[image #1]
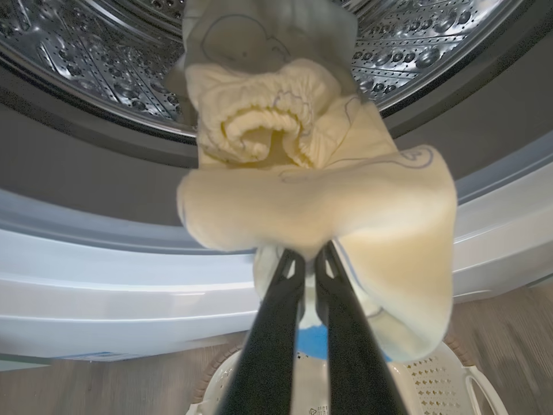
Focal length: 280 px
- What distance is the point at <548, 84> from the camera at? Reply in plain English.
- The camera sees the point at <548, 84> at a depth of 10.2 cm.
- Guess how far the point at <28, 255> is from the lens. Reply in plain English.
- In this image, the depth of the point at <28, 255> is roughly 15.6 cm.
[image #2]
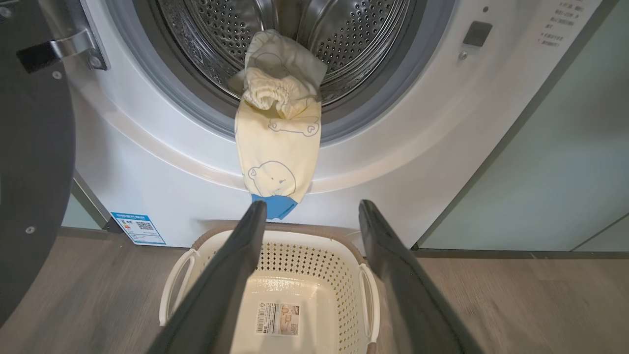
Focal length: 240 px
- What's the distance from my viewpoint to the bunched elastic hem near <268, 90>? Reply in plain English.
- The distance between the lens and the bunched elastic hem near <268, 90> is 31.5 cm.
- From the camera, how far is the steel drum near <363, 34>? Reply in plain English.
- The camera sees the steel drum near <363, 34> at a depth of 53.1 cm.
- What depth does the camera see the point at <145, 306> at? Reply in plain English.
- The estimated depth of the point at <145, 306> from the camera is 46.3 cm.
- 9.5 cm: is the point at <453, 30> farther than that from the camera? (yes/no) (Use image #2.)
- Yes
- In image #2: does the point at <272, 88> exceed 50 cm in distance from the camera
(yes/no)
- No
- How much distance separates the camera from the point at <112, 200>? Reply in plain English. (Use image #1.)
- The image puts the point at <112, 200> at a depth of 14.8 cm.
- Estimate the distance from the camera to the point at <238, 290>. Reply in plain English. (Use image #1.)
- The estimated depth of the point at <238, 290> from the camera is 23.4 cm.
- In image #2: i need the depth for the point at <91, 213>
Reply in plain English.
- Judging by eye, the point at <91, 213> is 43.4 cm from the camera.
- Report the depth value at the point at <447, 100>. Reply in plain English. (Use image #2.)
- The point at <447, 100> is at a depth of 28.5 cm.
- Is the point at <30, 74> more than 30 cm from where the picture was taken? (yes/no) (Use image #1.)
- No
